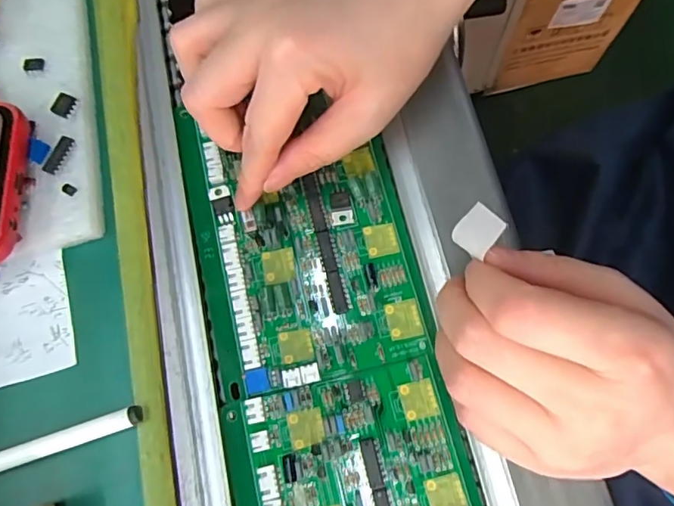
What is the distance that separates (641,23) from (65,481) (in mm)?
1255

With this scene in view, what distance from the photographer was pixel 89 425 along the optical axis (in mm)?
209

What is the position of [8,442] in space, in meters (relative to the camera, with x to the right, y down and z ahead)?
(-0.136, 0.079, 0.215)

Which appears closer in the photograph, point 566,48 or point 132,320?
point 132,320

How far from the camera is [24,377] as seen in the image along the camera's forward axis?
0.740ft

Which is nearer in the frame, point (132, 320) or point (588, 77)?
point (132, 320)

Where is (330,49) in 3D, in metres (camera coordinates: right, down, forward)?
(-0.002, -0.076, 0.195)

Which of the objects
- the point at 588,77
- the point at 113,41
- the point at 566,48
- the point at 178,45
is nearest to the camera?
the point at 178,45

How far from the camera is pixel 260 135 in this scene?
0.21 m

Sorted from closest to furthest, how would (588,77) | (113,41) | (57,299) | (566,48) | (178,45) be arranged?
(178,45), (57,299), (113,41), (566,48), (588,77)

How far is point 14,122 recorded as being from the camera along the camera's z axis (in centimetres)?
23.8

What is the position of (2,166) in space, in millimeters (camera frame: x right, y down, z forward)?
(-148, -38, 233)

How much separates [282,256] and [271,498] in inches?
4.16

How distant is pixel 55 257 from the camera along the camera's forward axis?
24.1 cm

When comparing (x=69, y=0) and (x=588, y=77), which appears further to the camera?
(x=588, y=77)

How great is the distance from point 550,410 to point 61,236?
0.21 meters

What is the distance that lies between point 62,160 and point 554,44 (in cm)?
99.9

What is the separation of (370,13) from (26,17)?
0.19m

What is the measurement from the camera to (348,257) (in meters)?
0.24

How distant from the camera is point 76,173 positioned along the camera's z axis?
0.24 metres

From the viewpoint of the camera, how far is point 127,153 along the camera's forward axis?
0.817ft

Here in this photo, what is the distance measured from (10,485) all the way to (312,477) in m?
0.12

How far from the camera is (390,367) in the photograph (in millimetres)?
230
